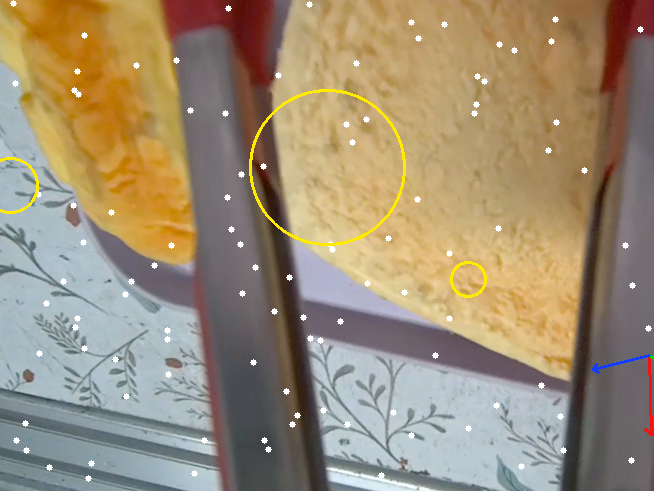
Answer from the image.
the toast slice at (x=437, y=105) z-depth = 120mm
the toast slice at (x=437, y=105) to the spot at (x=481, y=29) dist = 17mm
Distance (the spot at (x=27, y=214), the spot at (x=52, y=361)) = 76mm
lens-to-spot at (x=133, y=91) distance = 155mm
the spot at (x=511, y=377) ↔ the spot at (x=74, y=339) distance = 202mm
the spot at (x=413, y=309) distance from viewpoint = 150mm
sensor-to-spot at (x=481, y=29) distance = 110mm
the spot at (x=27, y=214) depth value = 261mm
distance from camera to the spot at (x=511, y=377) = 186mm
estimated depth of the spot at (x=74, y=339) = 288mm
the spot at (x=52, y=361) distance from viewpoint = 301mm
